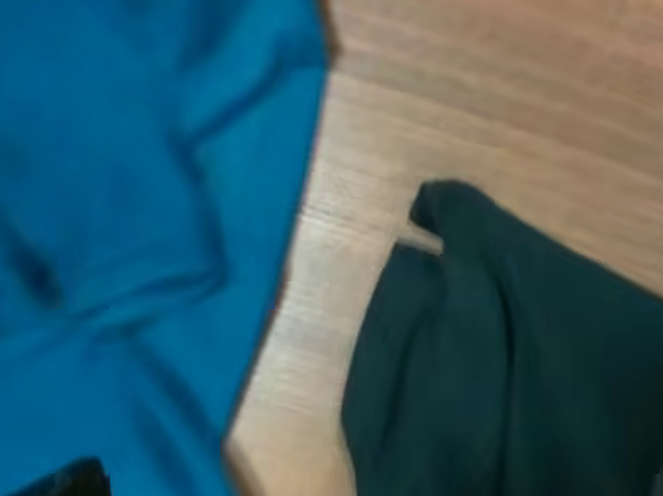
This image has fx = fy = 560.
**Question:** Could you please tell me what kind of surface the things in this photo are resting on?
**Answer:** They are resting on a light brown surface that looks like wood.

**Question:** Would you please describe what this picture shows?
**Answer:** This slightly blurry picture shows a rumpled bright blue cloth on the left and a dark greenish cloth at the lower right, on a light brown wood-grain surface, with a small part of a black object at the bottom left edge.

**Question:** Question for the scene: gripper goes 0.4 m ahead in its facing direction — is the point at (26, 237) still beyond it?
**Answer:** nope

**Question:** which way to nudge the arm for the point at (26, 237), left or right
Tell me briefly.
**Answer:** From what I can see, left.

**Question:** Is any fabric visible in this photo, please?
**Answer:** Yes, there is fabric in view.

